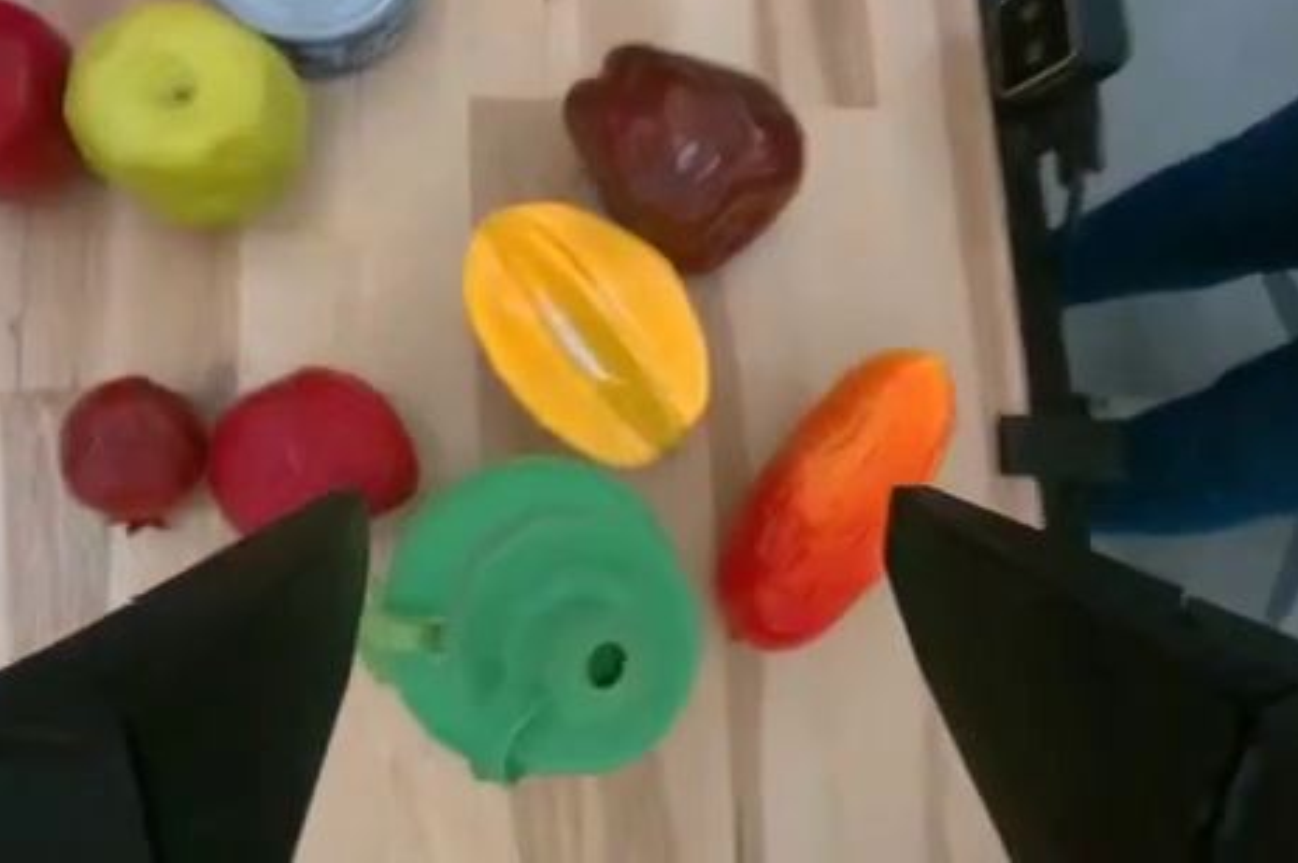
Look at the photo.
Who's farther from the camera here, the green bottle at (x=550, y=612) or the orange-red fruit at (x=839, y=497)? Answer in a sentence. It would be the orange-red fruit.
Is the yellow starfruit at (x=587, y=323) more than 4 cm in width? yes
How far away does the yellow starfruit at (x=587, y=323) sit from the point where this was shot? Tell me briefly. 31.3 cm.
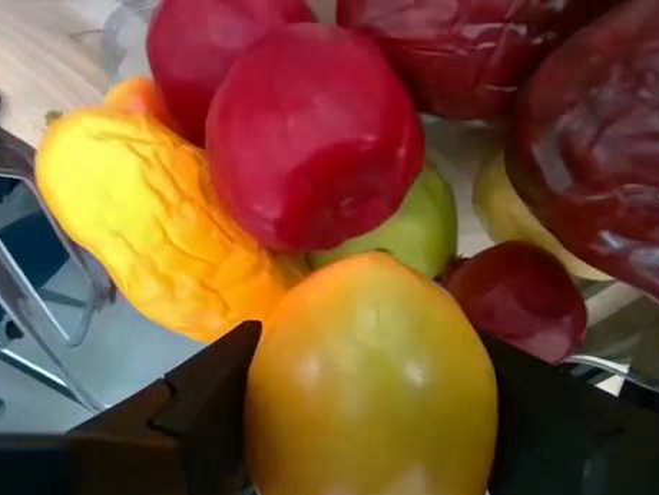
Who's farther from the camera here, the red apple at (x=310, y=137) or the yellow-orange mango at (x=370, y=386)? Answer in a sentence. It would be the red apple.
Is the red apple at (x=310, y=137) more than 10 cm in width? no
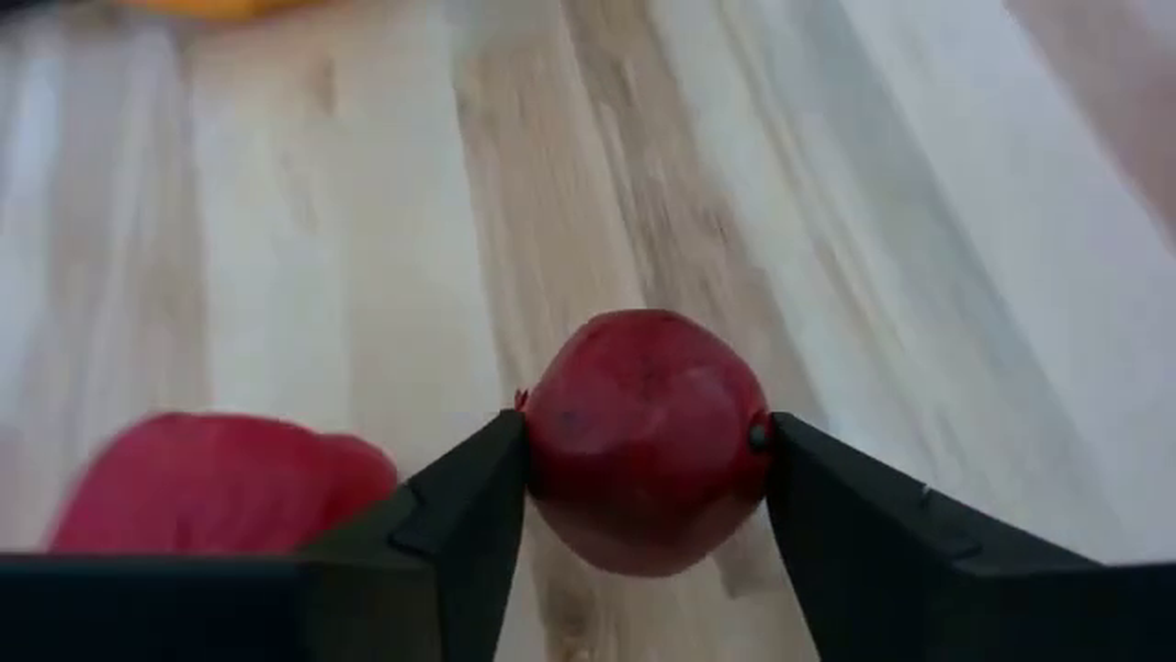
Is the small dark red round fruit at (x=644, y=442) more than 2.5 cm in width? yes
